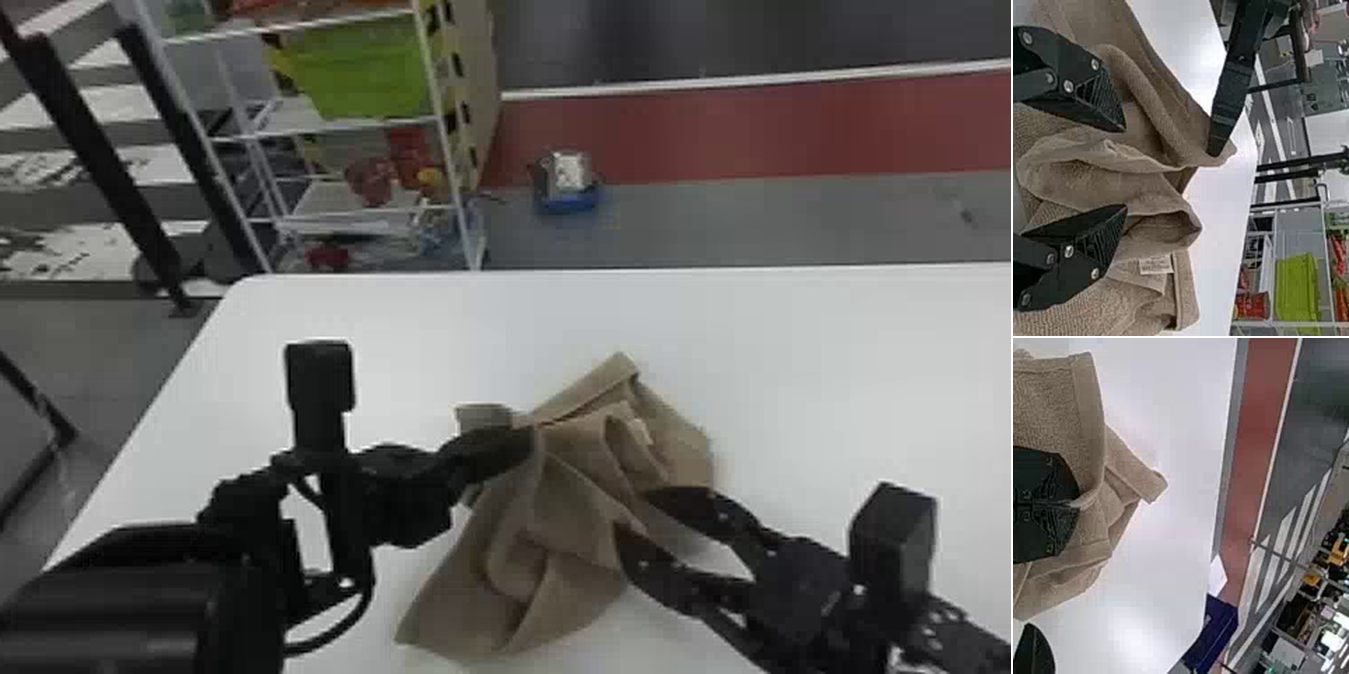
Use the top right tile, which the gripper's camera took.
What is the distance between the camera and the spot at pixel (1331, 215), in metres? 1.652 m
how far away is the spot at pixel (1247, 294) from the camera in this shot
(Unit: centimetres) 157.5 cm
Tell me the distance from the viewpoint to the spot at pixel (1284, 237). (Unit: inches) 80.7 in
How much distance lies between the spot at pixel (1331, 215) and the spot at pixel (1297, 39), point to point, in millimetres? 1042 mm
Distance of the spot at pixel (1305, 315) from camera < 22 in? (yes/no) no
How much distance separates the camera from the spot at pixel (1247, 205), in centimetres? 73.2 cm
